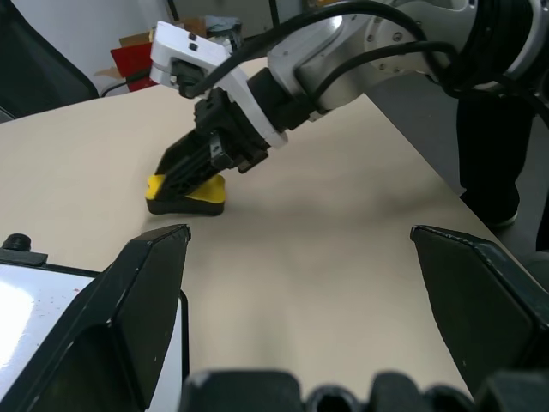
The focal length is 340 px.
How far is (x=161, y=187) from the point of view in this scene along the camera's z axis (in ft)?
0.905

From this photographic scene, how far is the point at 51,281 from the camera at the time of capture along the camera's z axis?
199 mm

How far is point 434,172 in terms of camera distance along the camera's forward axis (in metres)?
0.307

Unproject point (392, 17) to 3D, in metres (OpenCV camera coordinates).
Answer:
(0.069, -0.112, 0.197)

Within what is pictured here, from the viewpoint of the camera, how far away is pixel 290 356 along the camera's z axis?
0.686 ft

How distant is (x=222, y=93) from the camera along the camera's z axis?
24.9 cm

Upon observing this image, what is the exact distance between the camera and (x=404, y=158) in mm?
324

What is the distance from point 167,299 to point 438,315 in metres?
0.070

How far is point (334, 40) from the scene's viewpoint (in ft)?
0.729

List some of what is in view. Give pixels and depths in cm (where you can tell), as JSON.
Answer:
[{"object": "yellow eraser", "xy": [202, 196], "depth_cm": 29.0}, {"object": "red box", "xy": [129, 65]}]

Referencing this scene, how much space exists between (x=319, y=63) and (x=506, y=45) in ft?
0.396

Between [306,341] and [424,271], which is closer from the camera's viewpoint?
[424,271]

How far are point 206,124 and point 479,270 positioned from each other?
0.711ft

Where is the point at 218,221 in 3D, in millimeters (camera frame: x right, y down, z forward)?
(-49, 11, 298)

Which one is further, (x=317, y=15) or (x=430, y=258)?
(x=317, y=15)

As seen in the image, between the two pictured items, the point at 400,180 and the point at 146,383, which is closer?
the point at 146,383

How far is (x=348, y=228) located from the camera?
271 mm

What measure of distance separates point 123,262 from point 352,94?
21.6cm
